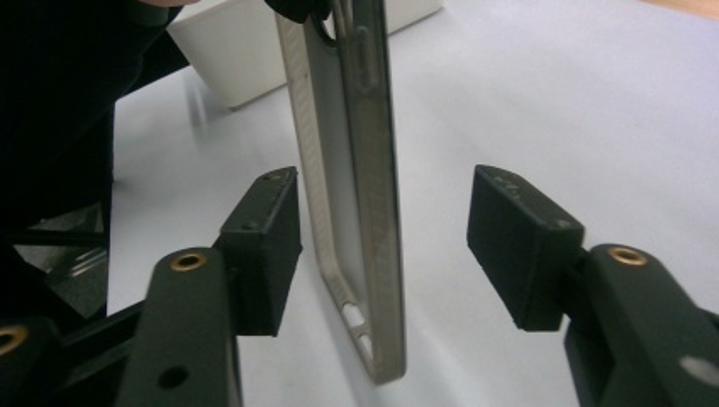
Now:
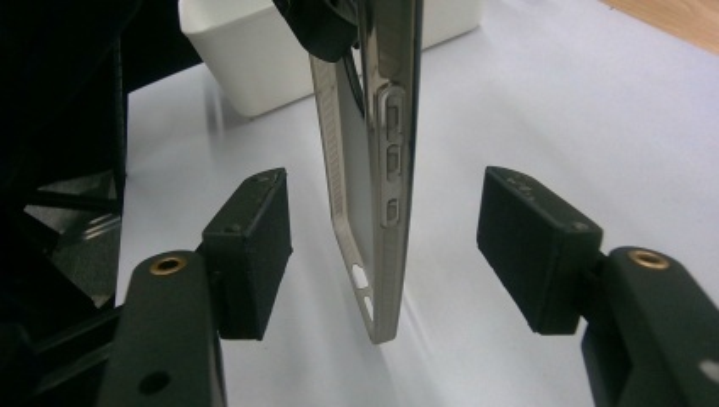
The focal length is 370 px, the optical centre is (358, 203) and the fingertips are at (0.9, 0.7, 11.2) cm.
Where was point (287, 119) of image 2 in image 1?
[268, 107]
